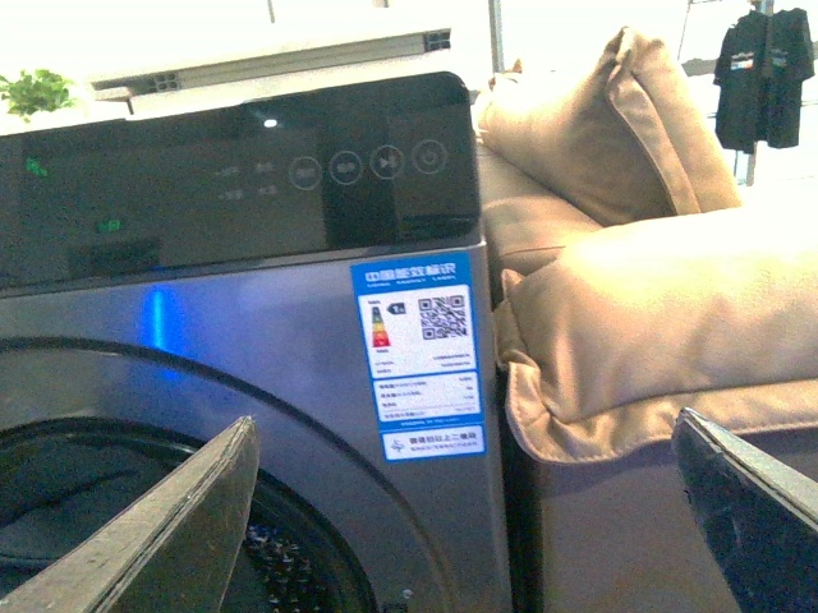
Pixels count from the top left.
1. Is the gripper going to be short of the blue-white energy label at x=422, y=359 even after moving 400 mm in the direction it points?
no
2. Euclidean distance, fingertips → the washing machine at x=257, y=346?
233 mm
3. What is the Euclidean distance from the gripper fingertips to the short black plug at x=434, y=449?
not in this picture
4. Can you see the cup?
no
